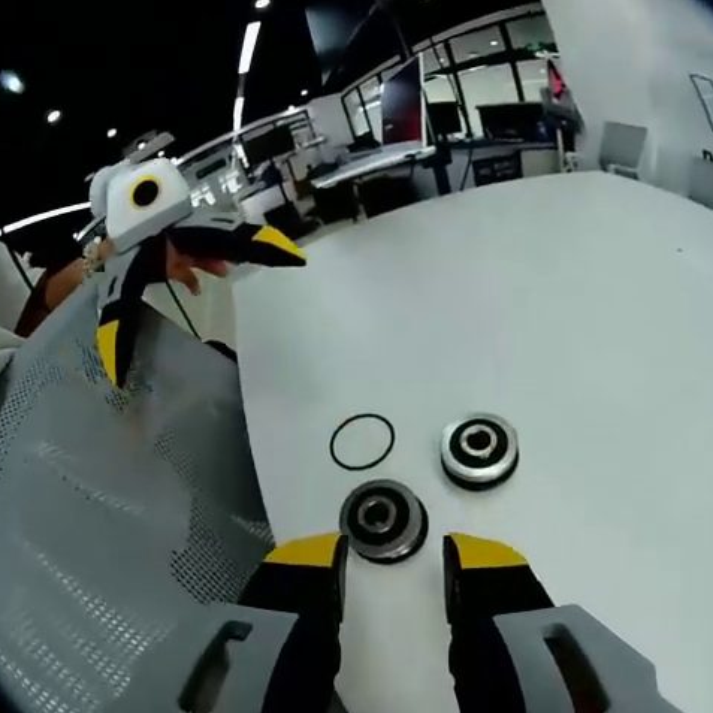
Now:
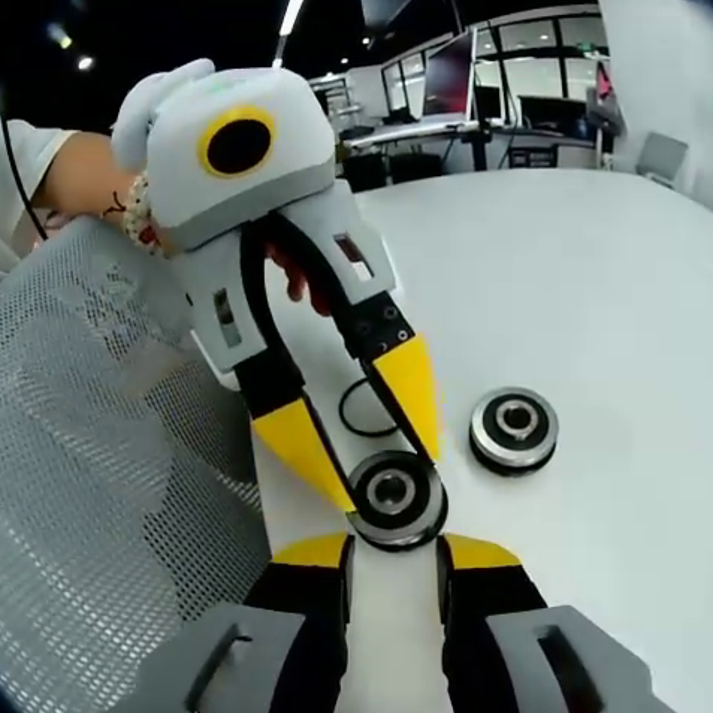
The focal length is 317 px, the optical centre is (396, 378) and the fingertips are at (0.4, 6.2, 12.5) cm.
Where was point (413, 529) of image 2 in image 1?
[399, 543]
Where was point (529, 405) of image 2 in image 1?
[489, 428]
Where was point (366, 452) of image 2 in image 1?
[355, 483]
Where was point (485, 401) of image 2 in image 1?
[451, 428]
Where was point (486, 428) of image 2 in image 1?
[453, 452]
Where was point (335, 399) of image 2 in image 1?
[326, 440]
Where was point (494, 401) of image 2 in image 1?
[458, 428]
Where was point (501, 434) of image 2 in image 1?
[466, 456]
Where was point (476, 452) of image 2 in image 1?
[447, 473]
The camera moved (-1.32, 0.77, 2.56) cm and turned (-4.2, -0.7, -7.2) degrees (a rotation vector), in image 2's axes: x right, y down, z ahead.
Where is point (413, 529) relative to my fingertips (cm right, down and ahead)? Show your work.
In image 1: (399, 543)
Lens distortion: too large to triangulate
Depth by eye ~ 11.3 cm
Right of the camera ~ 0.6 cm
Down from the camera ~ 5.8 cm
Offset = (right, down, depth) - fingertips = (0.6, 5.8, 11.3) - (0.4, 6.2, 12.5) = (0.2, -0.4, -1.2) cm
Between the fingers? yes
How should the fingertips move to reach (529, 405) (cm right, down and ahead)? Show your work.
In image 1: (489, 428)
Lens distortion: too large to triangulate
Depth by eye ~ 13.9 cm
Right of the camera ~ 6.2 cm
Down from the camera ~ 1.3 cm
Offset = (right, down, depth) - fingertips = (6.2, 1.3, 13.9) - (0.4, 6.2, 12.5) = (5.8, -4.9, 1.4) cm
Between the fingers? no
